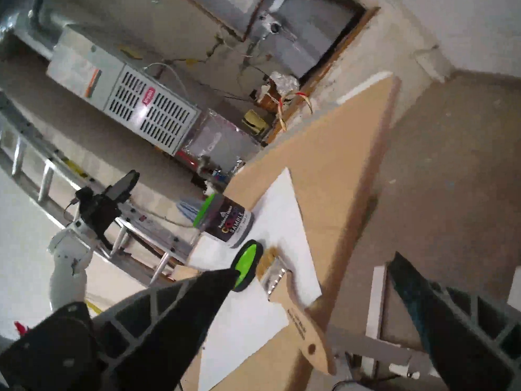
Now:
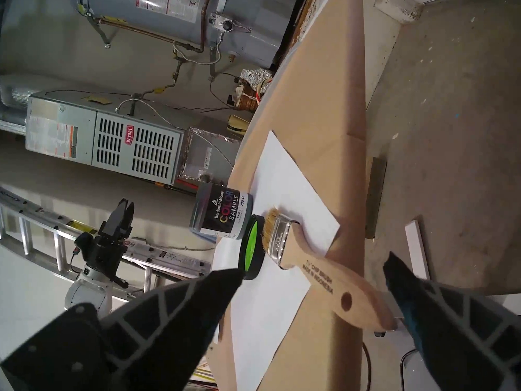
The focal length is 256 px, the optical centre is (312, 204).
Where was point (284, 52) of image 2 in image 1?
[317, 69]
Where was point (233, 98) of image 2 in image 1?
[257, 94]
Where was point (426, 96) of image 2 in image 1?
[431, 157]
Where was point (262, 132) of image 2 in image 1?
[279, 160]
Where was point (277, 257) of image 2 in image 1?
[267, 291]
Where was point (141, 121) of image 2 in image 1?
[164, 87]
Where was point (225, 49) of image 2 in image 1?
[264, 48]
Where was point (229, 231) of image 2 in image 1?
[225, 240]
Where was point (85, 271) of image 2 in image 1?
[77, 222]
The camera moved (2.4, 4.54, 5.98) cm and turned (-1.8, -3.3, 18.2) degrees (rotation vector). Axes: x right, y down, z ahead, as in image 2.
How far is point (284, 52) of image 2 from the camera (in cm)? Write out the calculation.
Same point in image 1: (317, 69)
Lens distortion: too large to triangulate
Depth ≈ 163.4 cm
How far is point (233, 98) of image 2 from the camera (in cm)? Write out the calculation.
Same point in image 1: (257, 94)
Lens distortion: small
With the camera's turn undone = (257, 94) rotated by (1.8, 3.3, -18.2) degrees = (239, 107)
Shift in y = 107 - 98 = 9 px, too small to triangulate
Depth ≈ 183.5 cm
